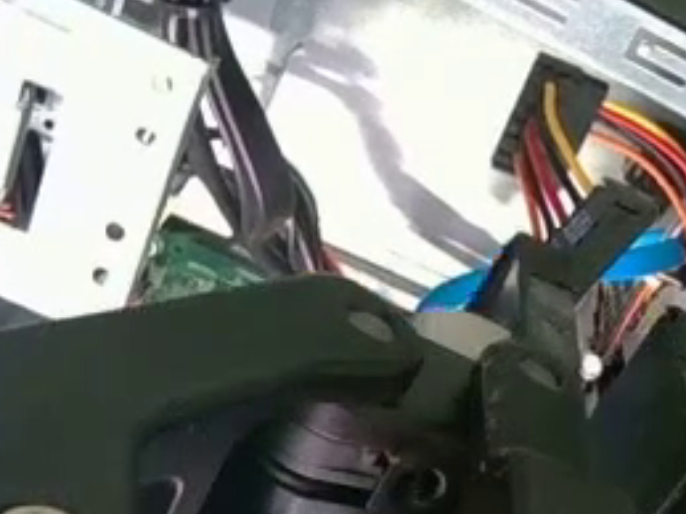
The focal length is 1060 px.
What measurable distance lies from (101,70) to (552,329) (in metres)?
0.101

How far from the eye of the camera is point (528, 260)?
0.147 m

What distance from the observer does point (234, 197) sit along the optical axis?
0.904ft

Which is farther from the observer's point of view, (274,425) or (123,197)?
(123,197)

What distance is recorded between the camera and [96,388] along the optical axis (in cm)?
8.7

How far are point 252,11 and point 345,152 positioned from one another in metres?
0.083

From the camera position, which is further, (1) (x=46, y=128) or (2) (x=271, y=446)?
(1) (x=46, y=128)

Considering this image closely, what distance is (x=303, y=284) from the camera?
0.115m

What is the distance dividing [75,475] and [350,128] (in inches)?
11.45

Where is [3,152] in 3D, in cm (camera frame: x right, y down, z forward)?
(-5.9, -1.8, 20.4)

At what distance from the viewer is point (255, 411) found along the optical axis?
3.91 inches

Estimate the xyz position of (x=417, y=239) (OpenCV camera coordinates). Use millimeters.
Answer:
(26, -6, 372)

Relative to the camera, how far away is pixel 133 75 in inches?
7.63

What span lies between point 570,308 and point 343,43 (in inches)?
8.90

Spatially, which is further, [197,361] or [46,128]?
[46,128]

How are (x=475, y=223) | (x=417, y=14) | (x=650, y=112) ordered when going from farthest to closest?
(x=475, y=223) > (x=417, y=14) > (x=650, y=112)

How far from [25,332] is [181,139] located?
0.363ft

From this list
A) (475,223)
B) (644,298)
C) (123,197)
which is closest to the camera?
(123,197)

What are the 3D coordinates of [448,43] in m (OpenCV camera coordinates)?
(0.034, -0.067, 0.344)

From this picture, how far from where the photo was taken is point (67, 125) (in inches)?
7.86

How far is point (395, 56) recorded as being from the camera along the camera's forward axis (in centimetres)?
34.8

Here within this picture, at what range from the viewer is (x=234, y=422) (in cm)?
9.7
